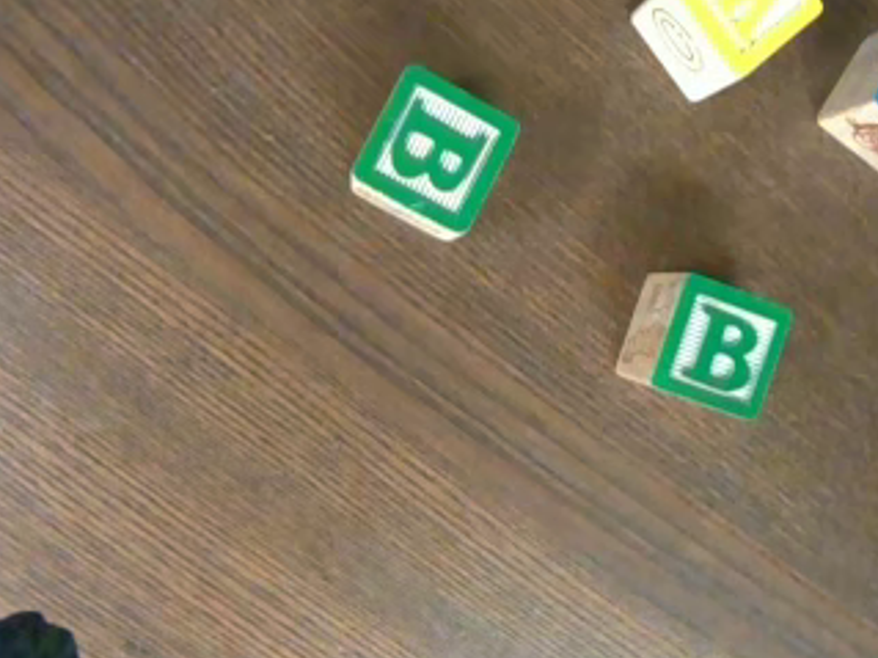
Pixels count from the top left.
[request] Confirm or deny: the green cube located at <439, 147> is wider than 6 cm. Reply YES or NO.
[reply] NO
[request] What's the camera's distance to the green cube located at <439, 147>? Roughly is fine.
[reply] approximately 21 cm
